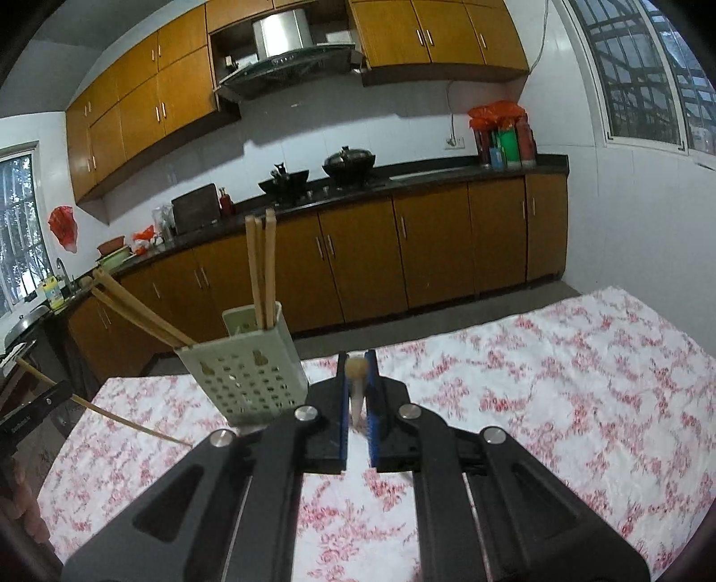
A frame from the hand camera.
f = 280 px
In this photo, of point (185, 86) and the utensil holder at pixel (244, 367), the one closer to the camera is the utensil holder at pixel (244, 367).
Measured from the camera, the closer of point (164, 303) and point (165, 200) is point (164, 303).
Of point (458, 91) and point (559, 467), the lower depth value goes to point (559, 467).
The distance between the lens and point (319, 468) is 64 millimeters.
Point (327, 59) is at a depth of 1163 millimeters.
